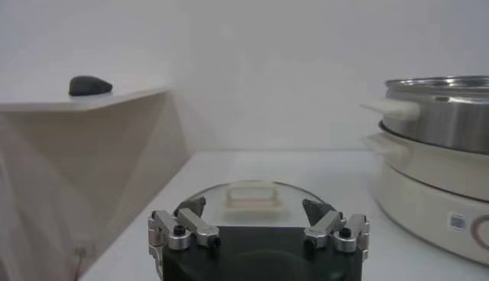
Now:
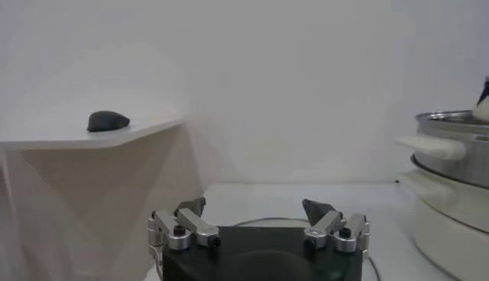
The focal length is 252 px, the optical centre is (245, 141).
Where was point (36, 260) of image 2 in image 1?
[32, 222]
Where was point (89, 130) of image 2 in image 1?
[71, 94]
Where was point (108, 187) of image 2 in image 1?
[97, 154]
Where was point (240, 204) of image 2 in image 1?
[222, 168]
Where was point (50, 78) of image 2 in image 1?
[32, 42]
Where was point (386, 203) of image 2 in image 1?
[361, 169]
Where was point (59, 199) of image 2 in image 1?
[49, 165]
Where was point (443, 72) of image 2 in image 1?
[425, 42]
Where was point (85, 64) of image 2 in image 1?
[66, 28]
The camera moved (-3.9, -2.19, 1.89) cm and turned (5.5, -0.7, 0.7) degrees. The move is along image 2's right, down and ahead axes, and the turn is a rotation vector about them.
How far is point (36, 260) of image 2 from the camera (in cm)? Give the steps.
Same point in image 1: (32, 222)
Lens distortion: small
Corrected for the turn = (32, 222) rotated by (-5.5, 0.7, -0.7) degrees = (31, 251)
Shift in y = 251 - 260 = -9 px, too small to triangulate
Estimated depth ≈ 93.6 cm
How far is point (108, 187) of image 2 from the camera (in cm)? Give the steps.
Same point in image 1: (97, 154)
Lens distortion: small
Corrected for the turn = (97, 154) rotated by (-5.5, 0.7, -0.7) degrees = (100, 180)
Shift in x = 100 - 108 = -8 px, too small to triangulate
Estimated depth ≈ 82.9 cm
